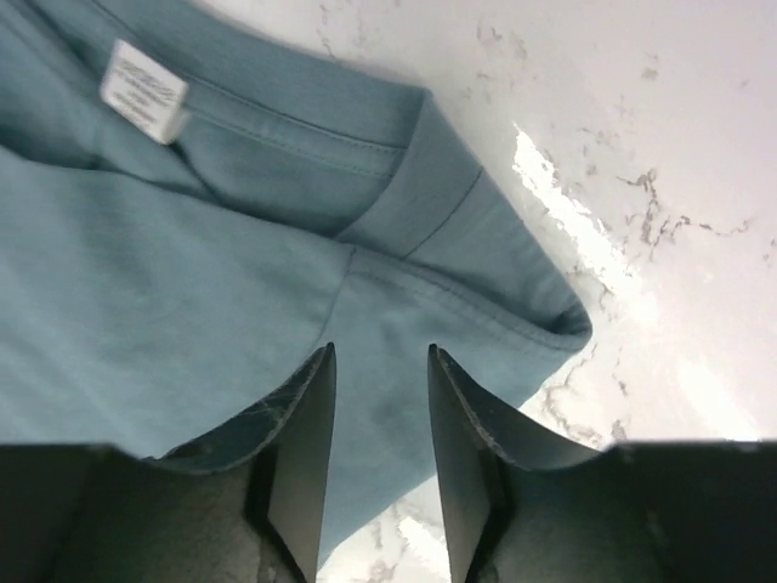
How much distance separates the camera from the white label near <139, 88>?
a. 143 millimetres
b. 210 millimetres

a. 143 millimetres

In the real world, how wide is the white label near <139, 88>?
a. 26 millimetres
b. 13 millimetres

a. 26 millimetres

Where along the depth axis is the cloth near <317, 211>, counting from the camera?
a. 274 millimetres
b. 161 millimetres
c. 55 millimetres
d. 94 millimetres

b. 161 millimetres

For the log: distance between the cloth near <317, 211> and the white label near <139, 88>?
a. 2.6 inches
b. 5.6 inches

a. 2.6 inches

